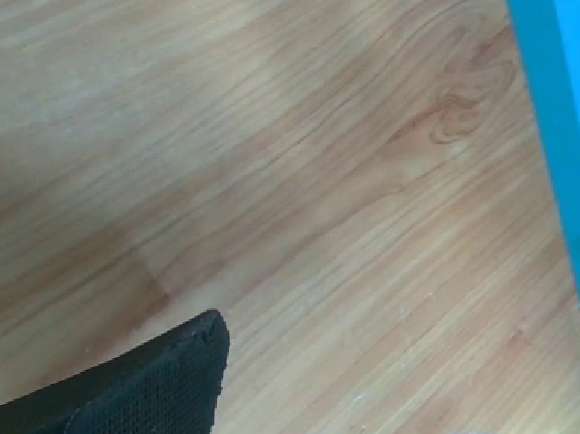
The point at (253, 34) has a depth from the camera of 6.5 in.
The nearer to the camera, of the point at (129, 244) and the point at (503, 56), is the point at (129, 244).
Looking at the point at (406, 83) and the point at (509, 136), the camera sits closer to the point at (406, 83).
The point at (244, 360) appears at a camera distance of 7.1 in.
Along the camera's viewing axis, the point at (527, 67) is 8.8 in out.
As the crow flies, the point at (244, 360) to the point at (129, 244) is 1.8 in.
